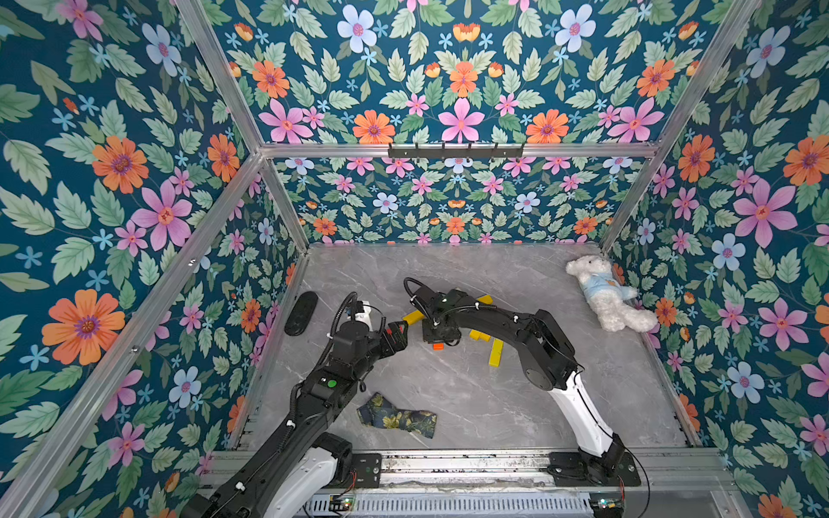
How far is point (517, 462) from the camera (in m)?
0.765
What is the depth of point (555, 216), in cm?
116.6
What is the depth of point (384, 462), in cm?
76.7
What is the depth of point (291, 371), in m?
0.916
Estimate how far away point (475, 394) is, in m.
0.872
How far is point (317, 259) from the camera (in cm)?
119.5
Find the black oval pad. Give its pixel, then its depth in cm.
(304, 304), 101.9 cm
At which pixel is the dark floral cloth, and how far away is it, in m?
(378, 411), 0.807 m
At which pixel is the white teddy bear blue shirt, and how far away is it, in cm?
(607, 297), 96.4 cm
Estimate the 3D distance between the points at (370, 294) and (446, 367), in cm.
36.9
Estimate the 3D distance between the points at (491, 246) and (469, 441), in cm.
70.7
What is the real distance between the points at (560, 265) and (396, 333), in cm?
72.5
